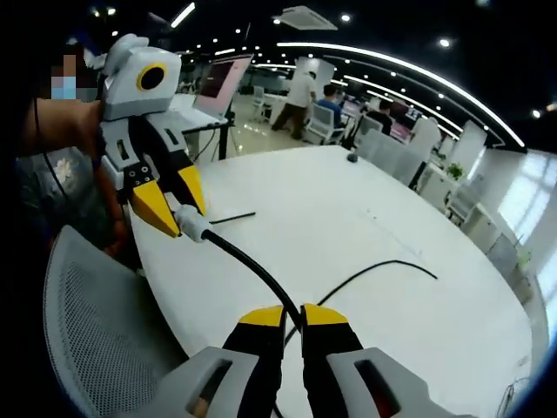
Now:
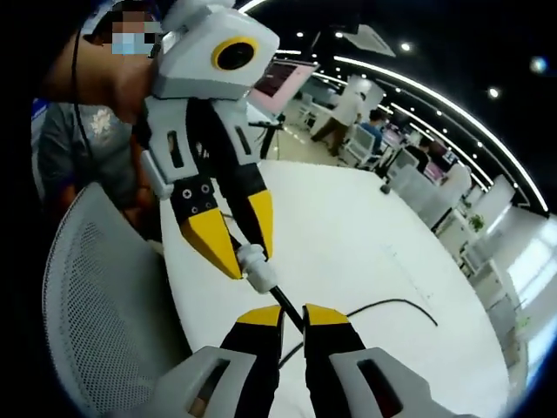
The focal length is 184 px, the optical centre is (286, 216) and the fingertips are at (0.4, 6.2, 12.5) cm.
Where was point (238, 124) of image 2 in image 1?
[166, 127]
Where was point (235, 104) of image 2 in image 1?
[163, 114]
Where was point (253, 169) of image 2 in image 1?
[181, 153]
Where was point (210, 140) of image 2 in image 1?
[147, 142]
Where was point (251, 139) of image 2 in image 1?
[178, 135]
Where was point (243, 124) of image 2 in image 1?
[170, 126]
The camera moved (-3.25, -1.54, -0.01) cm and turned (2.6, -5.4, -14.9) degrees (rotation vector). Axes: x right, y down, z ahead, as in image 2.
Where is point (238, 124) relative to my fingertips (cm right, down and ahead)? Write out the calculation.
Match in image 1: (166, 127)
Lens distortion: too large to triangulate
Depth ≈ 13.2 cm
Right of the camera ≈ -3.9 cm
Down from the camera ≈ -7.4 cm
Offset = (right, down, depth) − fingertips = (-3.9, -7.4, 13.2) − (0.4, 6.2, 12.5) = (-4.3, -13.6, 0.7) cm
Between the fingers? no
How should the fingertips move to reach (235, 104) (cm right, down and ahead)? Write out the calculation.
Match in image 1: (163, 114)
Lens distortion: too large to triangulate
Depth ≈ 13.1 cm
Right of the camera ≈ -4.3 cm
Down from the camera ≈ -9.5 cm
Offset = (right, down, depth) − fingertips = (-4.3, -9.5, 13.1) − (0.4, 6.2, 12.5) = (-4.7, -15.7, 0.6) cm
Between the fingers? no
